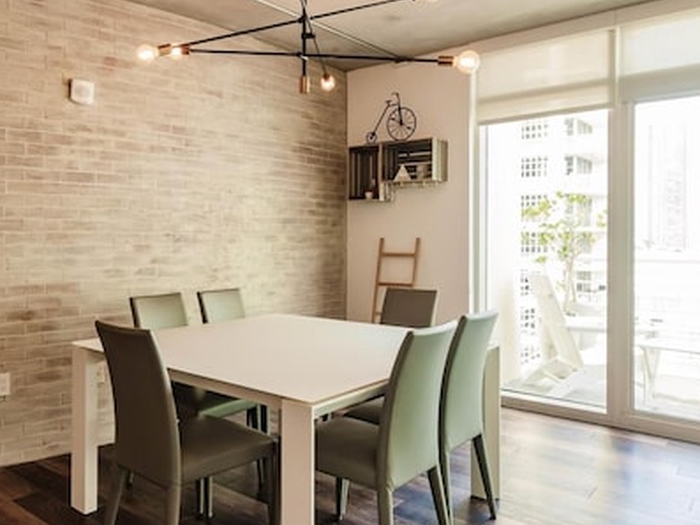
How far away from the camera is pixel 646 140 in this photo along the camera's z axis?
4183 mm

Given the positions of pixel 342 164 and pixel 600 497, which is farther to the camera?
pixel 342 164

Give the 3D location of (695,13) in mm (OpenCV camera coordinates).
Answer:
(2071, -1518, 3897)

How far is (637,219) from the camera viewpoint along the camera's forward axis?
421 centimetres

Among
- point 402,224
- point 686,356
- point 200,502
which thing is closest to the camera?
point 200,502

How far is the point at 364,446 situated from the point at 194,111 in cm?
271

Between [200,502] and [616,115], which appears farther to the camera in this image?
[616,115]

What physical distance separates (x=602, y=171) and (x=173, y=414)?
345 cm

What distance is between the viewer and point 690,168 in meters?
4.11

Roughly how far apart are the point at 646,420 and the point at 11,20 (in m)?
4.53

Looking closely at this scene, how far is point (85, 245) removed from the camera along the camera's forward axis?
11.3ft

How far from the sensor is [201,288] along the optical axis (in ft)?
13.6

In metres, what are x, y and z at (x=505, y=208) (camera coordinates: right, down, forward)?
(1.17, -0.42, 4.81)

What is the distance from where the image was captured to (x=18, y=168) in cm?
312

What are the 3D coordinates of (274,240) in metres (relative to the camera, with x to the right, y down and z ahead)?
(-0.61, -0.18, 4.72)

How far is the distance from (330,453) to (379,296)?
9.82ft

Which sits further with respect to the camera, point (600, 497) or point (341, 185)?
point (341, 185)

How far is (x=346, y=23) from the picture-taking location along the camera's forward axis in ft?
13.6

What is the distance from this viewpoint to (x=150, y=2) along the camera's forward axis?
3.64m

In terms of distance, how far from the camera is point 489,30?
14.5ft

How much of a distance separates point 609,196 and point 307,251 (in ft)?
7.36

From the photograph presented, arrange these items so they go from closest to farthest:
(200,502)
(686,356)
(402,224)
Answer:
(200,502) < (686,356) < (402,224)

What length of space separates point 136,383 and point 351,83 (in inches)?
154
